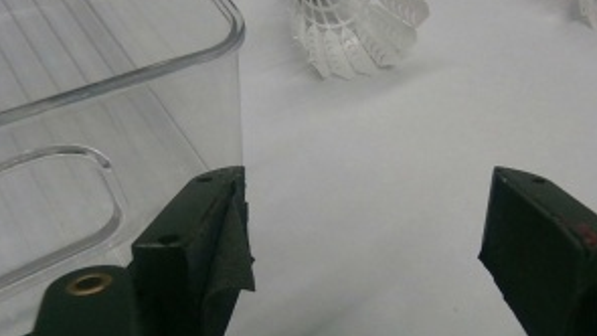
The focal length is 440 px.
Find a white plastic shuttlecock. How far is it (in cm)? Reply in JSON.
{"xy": [357, 21], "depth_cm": 22.4}
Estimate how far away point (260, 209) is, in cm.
16.1
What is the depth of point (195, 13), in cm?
21.0
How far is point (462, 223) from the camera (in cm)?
17.2
